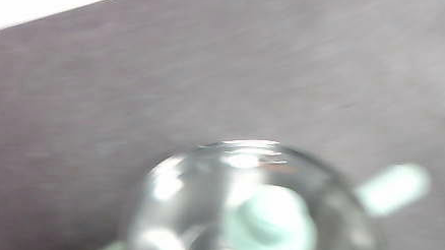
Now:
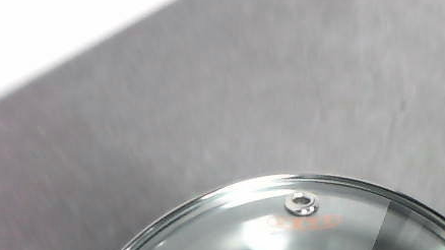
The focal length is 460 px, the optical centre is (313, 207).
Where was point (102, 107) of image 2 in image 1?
[106, 54]
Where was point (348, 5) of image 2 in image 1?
[319, 21]
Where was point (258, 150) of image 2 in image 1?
[232, 115]
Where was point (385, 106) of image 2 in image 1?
[335, 103]
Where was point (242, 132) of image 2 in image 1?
[221, 98]
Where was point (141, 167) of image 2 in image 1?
[136, 107]
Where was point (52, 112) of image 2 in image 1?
[63, 48]
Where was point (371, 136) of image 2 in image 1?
[321, 123]
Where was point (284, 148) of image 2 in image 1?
[253, 118]
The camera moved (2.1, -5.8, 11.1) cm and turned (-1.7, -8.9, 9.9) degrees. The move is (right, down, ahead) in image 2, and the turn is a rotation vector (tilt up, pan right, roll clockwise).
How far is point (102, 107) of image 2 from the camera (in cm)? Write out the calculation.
Same point in image 1: (106, 54)
Lens distortion: small
Without the rotation = (106, 54) rotated by (1.7, 8.9, -9.9) degrees = (163, 78)
Disparity in x = 163 - 102 = 61 px
Pixels from centre = 163 - 313 = -150 px
Depth = (focal length * move right - pixels from centre * move ahead) / disparity = (460 * 2.1 - (-150) * 11.1) / 61 = (966 - (-1665)) / 61 = 2631 / 61 = 43.1 cm
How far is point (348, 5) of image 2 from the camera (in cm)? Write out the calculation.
Same point in image 1: (319, 21)
Lens distortion: small
Without the rotation = (319, 21) rotated by (1.7, 8.9, -9.9) degrees = (357, -1)
Disparity in x = 357 - 348 = 9 px, too small to triangulate
Depth by eye ~ 53.7 cm
